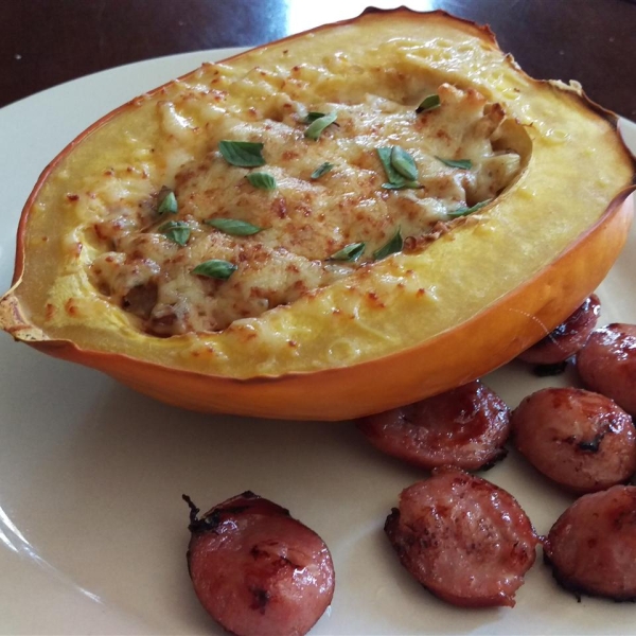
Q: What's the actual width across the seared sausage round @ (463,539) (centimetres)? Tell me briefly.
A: Approximately 3.7 centimetres.
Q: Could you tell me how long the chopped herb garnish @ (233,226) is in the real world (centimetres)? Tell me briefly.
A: It's 1.5 centimetres long.
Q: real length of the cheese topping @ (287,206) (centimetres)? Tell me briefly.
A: Best guess, 11.8 centimetres.
